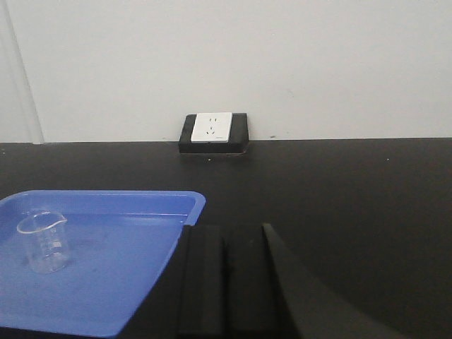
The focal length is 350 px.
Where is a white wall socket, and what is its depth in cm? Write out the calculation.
Position in the image: (212, 126)
Edge pixels: (193, 127), (230, 127)
Size in the image = 230 - 193 = 37 px
True size ~ 8.6 cm
Depth = focal length * true size / size in the image = 350 * 8.6 / 37 = 81.4 cm
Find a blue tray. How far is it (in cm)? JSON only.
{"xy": [123, 233], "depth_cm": 48.4}
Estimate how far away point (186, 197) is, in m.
0.512
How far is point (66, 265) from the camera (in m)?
0.425
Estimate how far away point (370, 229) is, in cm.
44.6
